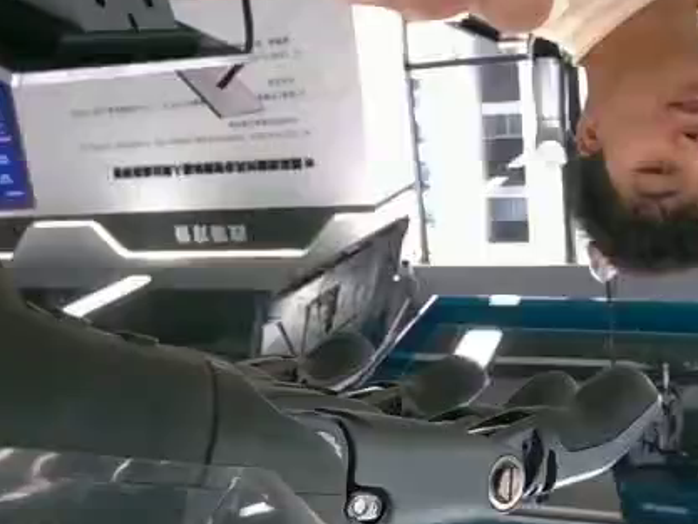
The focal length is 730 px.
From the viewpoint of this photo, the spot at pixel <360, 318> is 12 feet away.
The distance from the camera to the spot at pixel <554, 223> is 18 feet.
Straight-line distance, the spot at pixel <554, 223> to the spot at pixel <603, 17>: 16 feet.
